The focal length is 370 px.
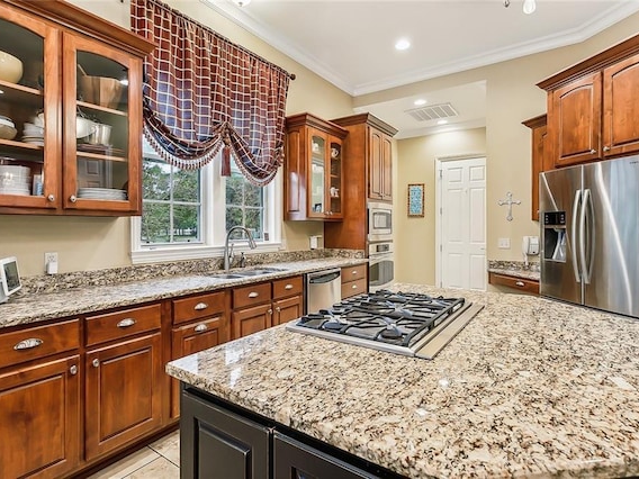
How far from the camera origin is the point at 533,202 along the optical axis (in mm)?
3860

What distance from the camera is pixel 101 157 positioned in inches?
85.2

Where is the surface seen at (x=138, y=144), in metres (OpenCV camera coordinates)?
(-1.15, -0.60, 2.30)

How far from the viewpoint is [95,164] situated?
214 cm

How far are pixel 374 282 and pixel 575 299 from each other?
2.00 m

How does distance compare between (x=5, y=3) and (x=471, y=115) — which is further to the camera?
(x=471, y=115)

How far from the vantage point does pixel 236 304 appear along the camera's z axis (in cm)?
259

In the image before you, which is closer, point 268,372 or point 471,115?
point 268,372

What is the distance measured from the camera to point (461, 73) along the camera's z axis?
4.40m

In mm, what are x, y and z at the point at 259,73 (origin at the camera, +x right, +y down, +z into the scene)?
(-582, -1594, 3522)

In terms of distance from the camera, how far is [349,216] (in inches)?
172

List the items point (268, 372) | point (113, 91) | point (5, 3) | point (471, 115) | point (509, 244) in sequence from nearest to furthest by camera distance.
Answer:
point (268, 372), point (5, 3), point (113, 91), point (509, 244), point (471, 115)

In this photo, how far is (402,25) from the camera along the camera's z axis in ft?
11.7

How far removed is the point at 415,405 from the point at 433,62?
4.48 meters

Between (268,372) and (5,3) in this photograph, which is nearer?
(268,372)

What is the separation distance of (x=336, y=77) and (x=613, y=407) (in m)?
4.64

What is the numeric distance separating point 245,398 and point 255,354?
0.27m

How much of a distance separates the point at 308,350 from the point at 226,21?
3.24 metres

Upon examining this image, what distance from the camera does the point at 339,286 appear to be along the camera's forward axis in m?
3.74

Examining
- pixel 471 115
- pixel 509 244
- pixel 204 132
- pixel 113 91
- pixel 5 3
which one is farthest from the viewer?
pixel 471 115

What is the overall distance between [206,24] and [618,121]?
3.27 m

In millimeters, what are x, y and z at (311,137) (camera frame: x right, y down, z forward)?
(-94, -1080, 3914)

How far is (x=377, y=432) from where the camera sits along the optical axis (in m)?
0.68
